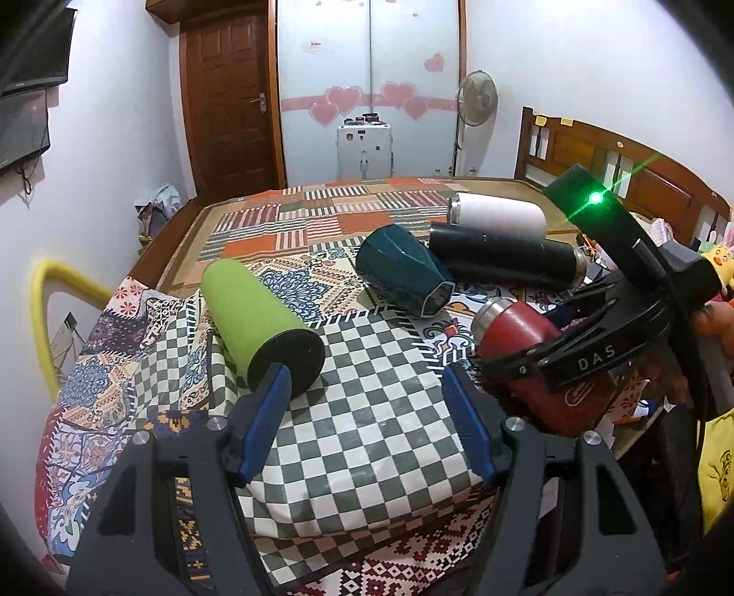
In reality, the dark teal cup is 63 mm wide.
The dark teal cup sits 266 mm from the camera.
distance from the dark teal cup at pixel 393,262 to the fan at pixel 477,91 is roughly 1938 mm
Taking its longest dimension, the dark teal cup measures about 102 mm.
